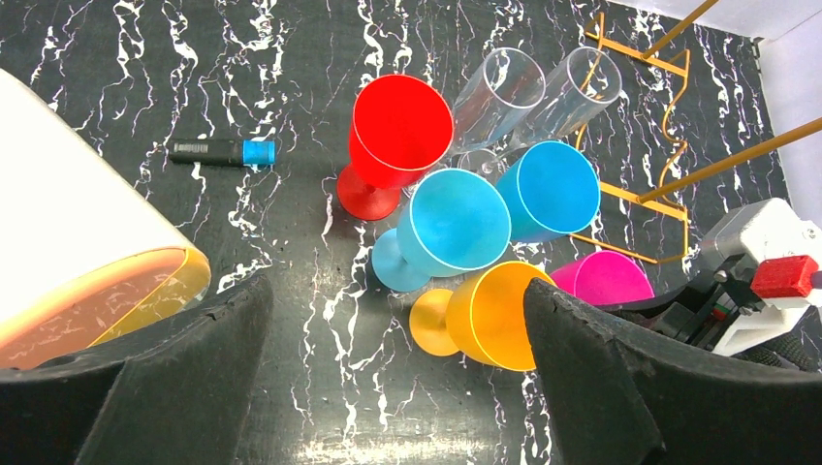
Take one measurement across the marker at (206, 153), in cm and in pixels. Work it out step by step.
Physical size ≈ 10.6 cm
Endpoints: (169, 153), (274, 153)
Size in the image = 274 - 169 = 105 px
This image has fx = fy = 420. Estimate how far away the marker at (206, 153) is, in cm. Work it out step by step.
Distance from the camera = focal length * physical size / size in the image = 420 * 10.6 / 105 = 42.4 cm
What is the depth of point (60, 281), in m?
0.185
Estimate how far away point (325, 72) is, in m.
0.512
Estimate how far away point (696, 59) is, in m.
0.711
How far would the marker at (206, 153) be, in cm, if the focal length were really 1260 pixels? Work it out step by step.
Distance from the camera = focal length * physical size / size in the image = 1260 * 10.6 / 105 = 127.2 cm
